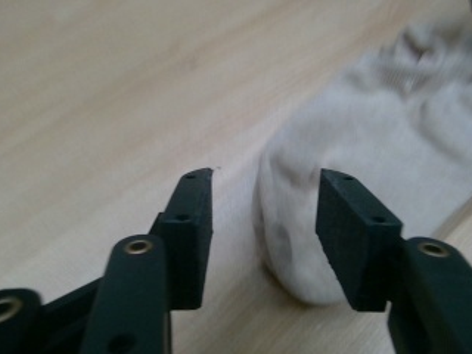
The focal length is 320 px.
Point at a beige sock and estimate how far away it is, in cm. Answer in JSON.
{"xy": [410, 124], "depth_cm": 16.1}
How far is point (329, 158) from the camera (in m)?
0.154
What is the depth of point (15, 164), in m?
0.161
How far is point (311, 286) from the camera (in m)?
0.124
